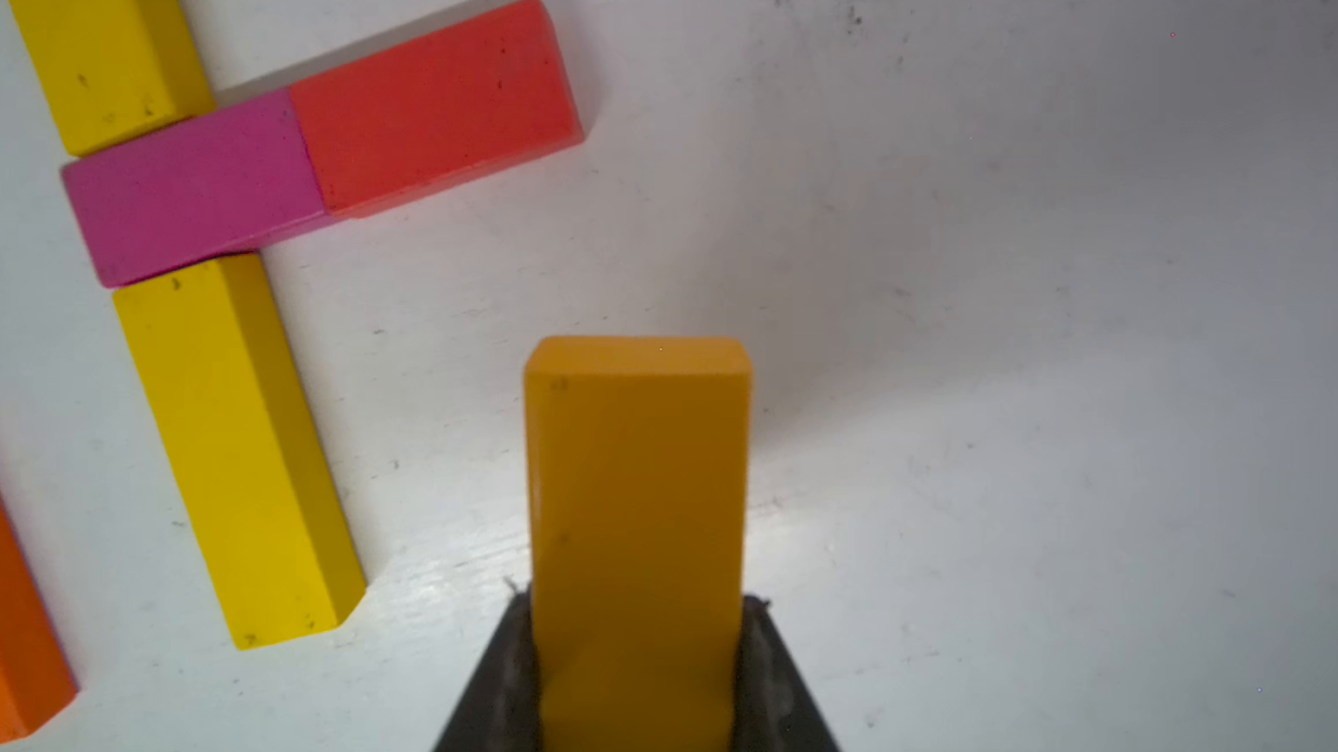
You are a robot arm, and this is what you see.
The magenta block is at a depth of 13.5 centimeters.
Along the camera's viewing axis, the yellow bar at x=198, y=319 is 13.9 centimeters out.
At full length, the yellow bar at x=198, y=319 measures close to 8.9 centimeters.
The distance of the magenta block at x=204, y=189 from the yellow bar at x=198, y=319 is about 2.9 centimeters.
